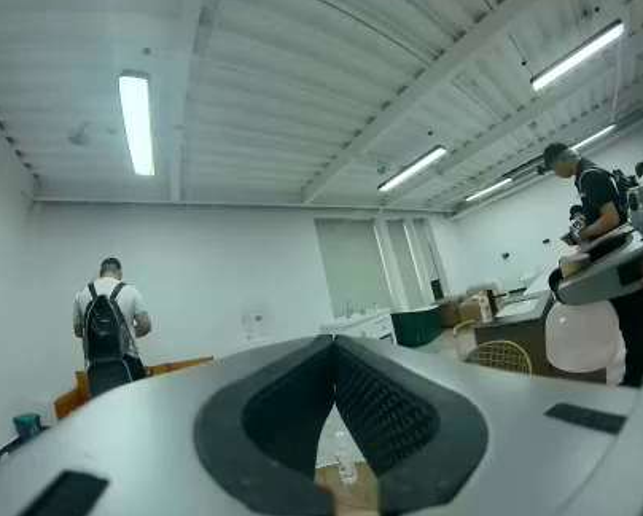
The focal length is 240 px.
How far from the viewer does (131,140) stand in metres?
1.407

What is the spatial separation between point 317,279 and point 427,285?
2.769m

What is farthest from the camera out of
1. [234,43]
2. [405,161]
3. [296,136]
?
[405,161]

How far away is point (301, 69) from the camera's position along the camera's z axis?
5.005 feet

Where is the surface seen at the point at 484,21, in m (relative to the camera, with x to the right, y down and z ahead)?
(1.261, -1.762, 1.069)

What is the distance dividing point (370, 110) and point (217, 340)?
3.218m

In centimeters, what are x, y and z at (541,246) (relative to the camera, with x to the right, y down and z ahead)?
(515.6, -8.2, 445.9)

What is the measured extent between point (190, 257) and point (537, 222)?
6981 mm

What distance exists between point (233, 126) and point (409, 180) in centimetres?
334.7

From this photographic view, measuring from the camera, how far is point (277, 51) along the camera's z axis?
1330 millimetres

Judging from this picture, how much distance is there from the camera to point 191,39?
0.991 metres

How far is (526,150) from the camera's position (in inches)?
139.58

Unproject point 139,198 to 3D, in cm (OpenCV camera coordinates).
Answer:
(-232.6, -67.7, 260.4)

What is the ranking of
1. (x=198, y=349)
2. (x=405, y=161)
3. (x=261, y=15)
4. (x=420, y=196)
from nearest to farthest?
1. (x=261, y=15)
2. (x=198, y=349)
3. (x=405, y=161)
4. (x=420, y=196)

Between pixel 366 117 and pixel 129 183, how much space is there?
303.1cm

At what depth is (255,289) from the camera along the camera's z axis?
3.305 m

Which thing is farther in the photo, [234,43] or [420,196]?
[420,196]

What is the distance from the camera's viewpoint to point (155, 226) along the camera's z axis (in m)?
2.795

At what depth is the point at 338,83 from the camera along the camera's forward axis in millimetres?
1741

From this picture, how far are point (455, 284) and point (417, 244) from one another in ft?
4.695

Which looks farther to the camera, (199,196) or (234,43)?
(199,196)

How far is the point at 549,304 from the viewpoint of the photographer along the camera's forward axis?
1358mm

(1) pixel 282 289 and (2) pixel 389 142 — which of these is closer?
(2) pixel 389 142
